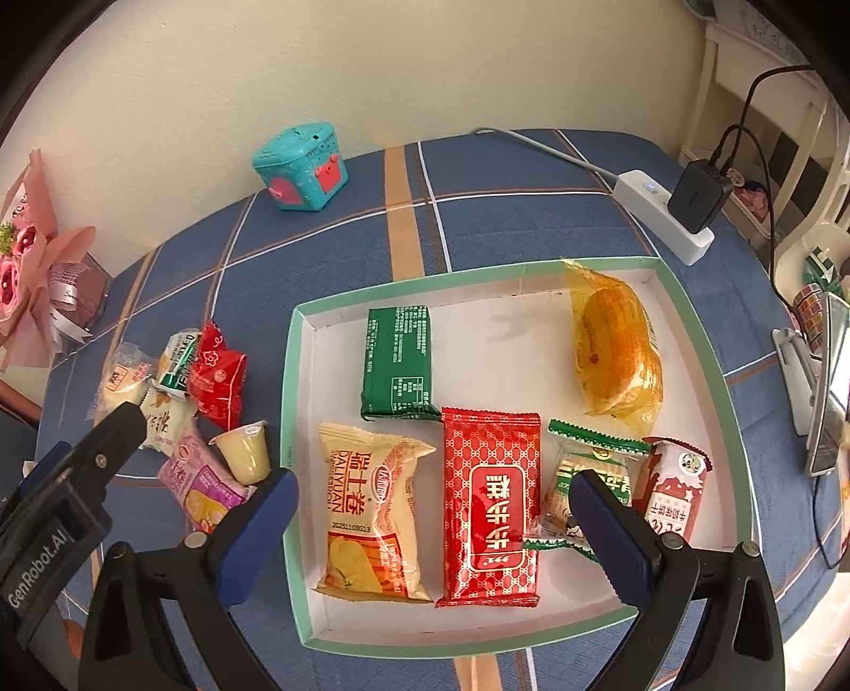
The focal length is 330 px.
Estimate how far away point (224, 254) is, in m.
0.306
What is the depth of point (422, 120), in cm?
32.5
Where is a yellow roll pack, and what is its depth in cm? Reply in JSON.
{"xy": [372, 505], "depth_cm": 14.6}
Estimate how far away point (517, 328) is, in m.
0.220
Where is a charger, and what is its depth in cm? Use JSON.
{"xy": [675, 213], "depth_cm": 21.4}
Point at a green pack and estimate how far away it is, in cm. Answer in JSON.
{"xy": [397, 362], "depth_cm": 19.2}
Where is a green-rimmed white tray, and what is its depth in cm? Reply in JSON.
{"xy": [702, 343], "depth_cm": 17.4}
